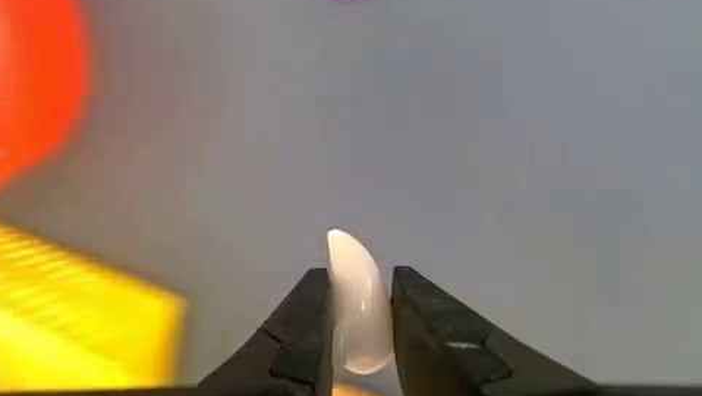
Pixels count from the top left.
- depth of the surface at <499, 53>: 5.5 in
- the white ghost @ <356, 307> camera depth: 3.9 in
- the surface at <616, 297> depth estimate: 6.0 in
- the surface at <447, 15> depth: 5.5 in
